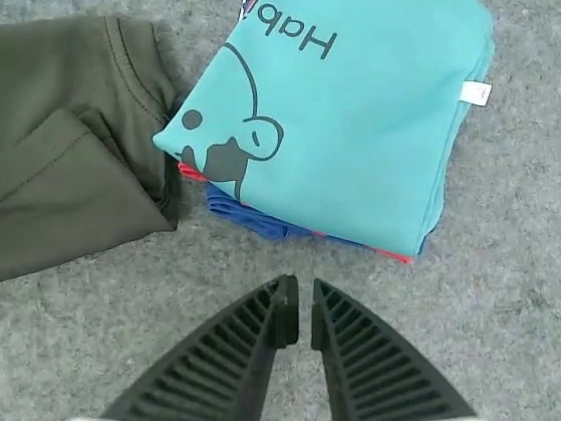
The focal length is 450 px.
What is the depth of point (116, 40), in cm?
27.5
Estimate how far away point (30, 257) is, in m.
0.256
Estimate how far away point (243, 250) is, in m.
0.283
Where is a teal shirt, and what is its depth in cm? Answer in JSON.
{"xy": [341, 106], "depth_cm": 23.9}
